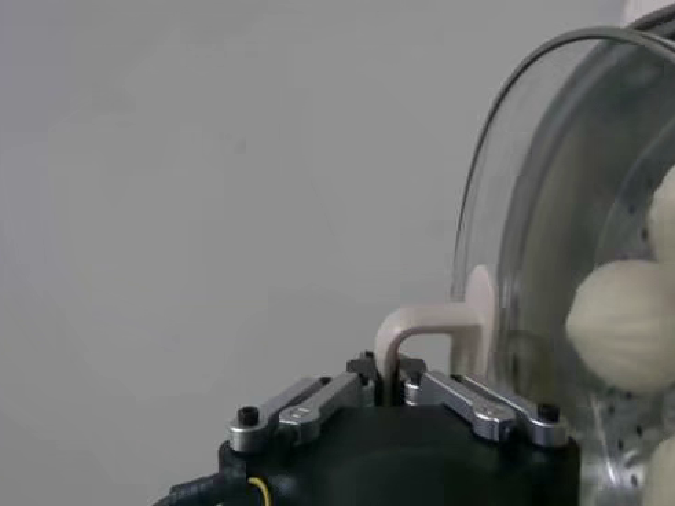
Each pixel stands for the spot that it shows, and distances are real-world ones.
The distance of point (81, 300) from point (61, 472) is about 197 mm.
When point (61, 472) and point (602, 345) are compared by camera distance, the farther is point (61, 472).
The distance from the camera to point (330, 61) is 480 mm.
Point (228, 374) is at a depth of 504 mm.
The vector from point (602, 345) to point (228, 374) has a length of 382 mm.
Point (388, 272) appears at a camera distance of 494 mm.
